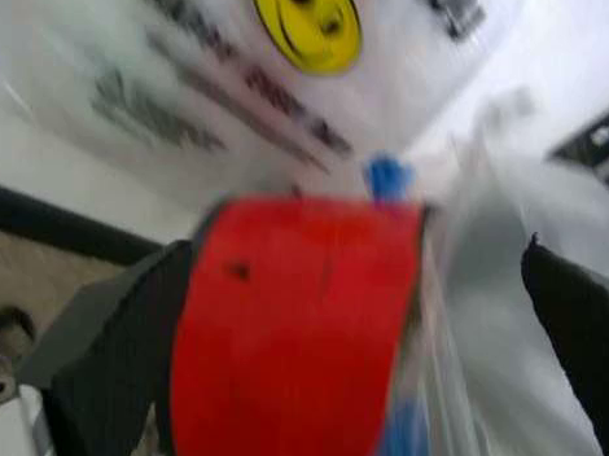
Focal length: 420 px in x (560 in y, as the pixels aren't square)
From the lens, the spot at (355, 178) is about 17.7 inches away.
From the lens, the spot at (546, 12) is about 17.4 inches away.
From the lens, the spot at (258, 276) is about 8.8 inches away.
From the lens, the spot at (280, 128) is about 15.0 inches away.
